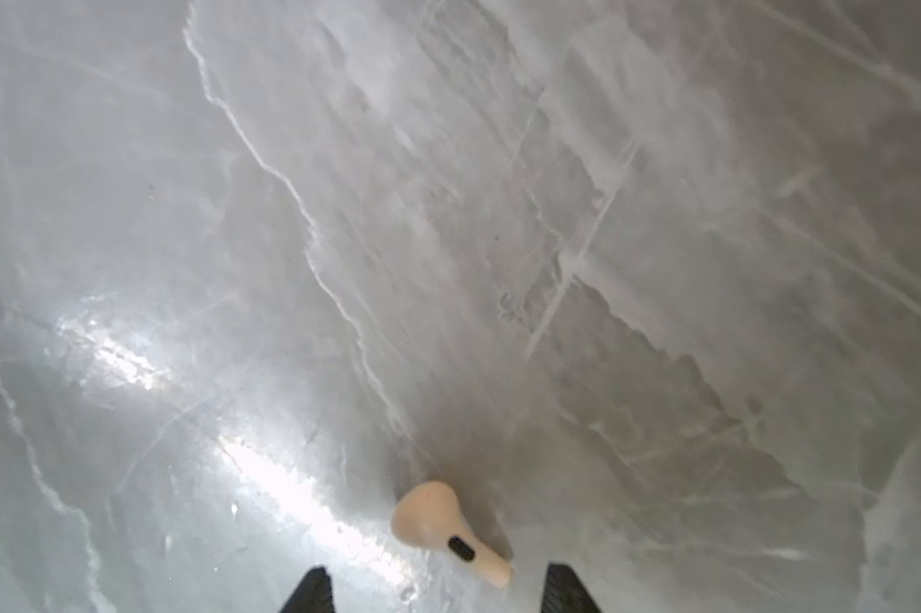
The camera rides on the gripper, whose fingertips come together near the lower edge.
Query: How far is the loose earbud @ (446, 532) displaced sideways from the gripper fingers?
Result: 0.3 cm right
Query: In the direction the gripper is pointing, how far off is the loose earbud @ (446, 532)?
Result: 2.2 cm
